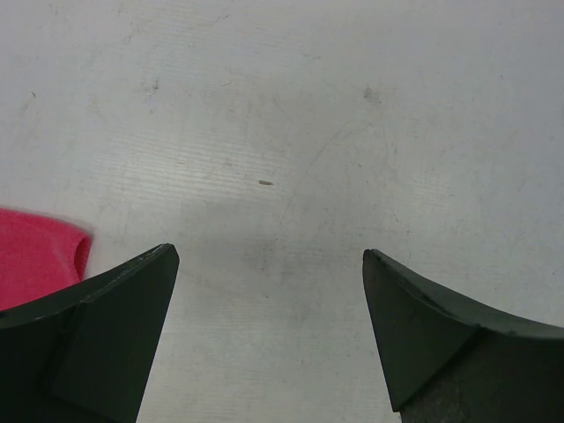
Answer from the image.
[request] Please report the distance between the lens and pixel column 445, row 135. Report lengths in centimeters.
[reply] Somewhere near 33.8 centimeters.
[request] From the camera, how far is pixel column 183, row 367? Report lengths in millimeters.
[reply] 307 millimeters, roughly.
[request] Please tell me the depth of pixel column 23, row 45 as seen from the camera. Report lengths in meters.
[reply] The depth is 0.275 meters.
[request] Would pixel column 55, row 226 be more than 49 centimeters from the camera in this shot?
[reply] No.
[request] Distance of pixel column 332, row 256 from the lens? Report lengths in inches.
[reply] Roughly 12.8 inches from the viewpoint.
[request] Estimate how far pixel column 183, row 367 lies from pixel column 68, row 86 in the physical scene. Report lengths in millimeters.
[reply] Around 258 millimeters.
